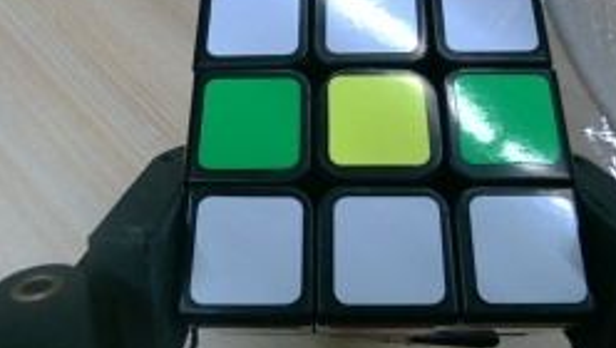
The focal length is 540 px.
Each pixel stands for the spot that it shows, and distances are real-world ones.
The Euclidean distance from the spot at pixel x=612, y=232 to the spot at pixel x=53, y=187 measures 161 mm.
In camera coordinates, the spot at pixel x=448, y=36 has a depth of 84 mm.
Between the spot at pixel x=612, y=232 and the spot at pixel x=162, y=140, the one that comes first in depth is the spot at pixel x=612, y=232.
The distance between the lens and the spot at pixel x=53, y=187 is 176 mm.
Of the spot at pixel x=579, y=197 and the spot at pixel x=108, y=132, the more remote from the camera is the spot at pixel x=108, y=132.
